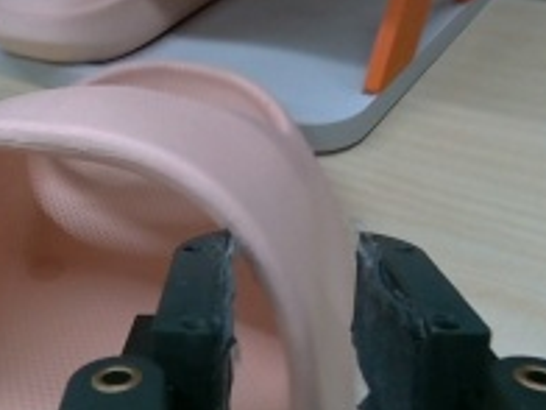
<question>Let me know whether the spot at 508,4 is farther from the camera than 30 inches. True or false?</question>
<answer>false</answer>
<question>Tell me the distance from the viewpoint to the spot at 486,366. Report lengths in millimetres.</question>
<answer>73 millimetres</answer>
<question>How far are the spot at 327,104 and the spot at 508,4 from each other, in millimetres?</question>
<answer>159 millimetres</answer>
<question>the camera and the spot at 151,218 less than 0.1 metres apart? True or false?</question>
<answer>false</answer>
